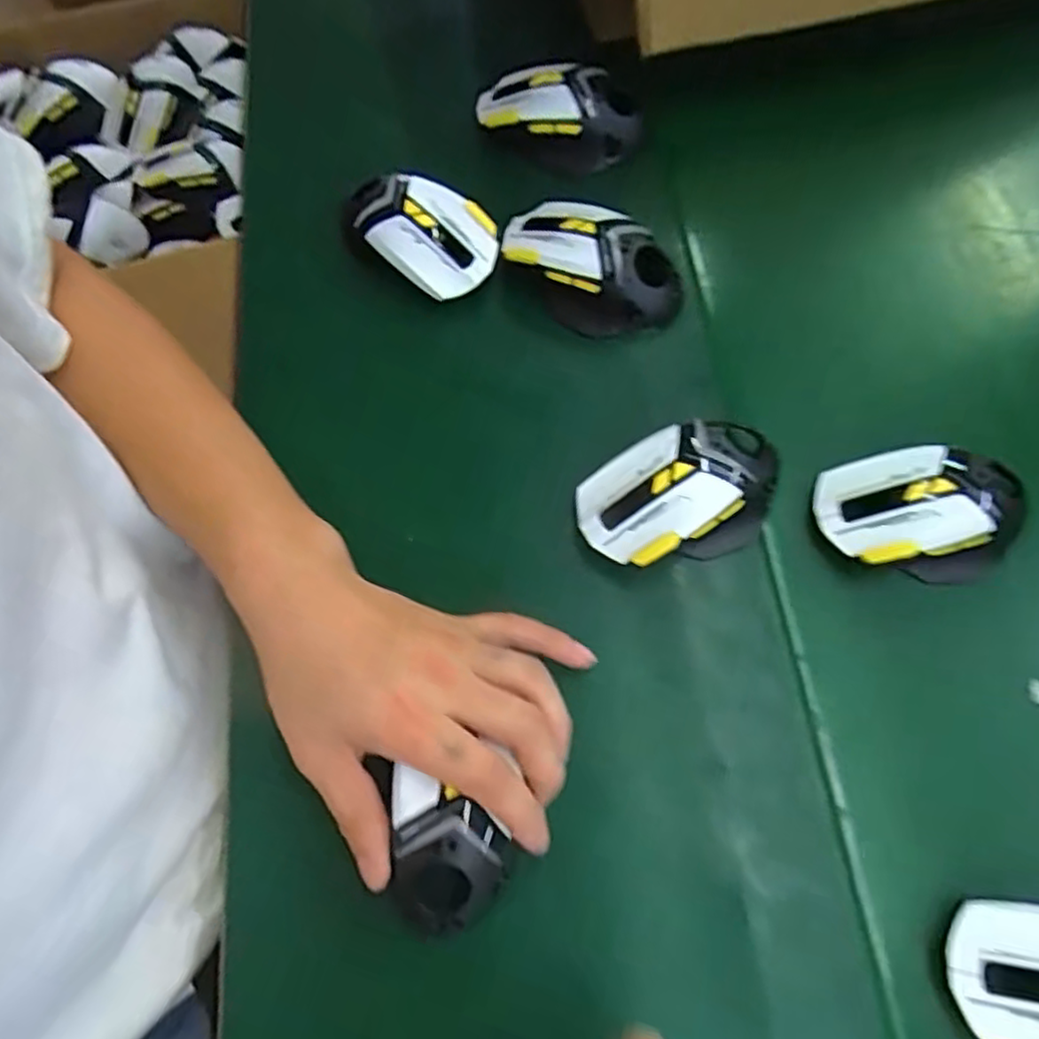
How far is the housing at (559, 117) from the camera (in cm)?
50.8
